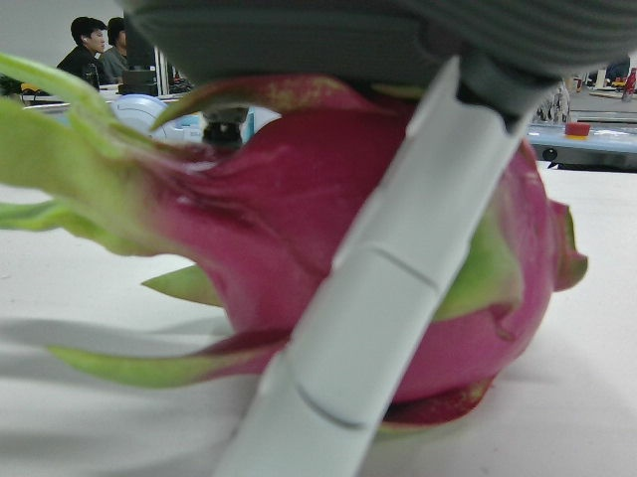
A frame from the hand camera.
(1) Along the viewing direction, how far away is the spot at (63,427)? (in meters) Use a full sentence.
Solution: The camera sees the spot at (63,427) at a depth of 0.153 m.
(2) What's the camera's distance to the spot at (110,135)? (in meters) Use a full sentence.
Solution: Seen from the camera, the spot at (110,135) lies at a depth of 0.125 m.
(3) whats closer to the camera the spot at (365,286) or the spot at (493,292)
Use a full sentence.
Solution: Weighing the spot at (365,286) against the spot at (493,292) for camera distance, the nearer is the spot at (365,286).
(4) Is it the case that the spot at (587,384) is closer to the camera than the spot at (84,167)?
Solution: No.
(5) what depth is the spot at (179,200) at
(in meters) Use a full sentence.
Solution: The distance between the lens and the spot at (179,200) is 0.116 m.
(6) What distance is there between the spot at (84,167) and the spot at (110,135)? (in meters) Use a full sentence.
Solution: The segment joining the spot at (84,167) and the spot at (110,135) has a length of 0.014 m.
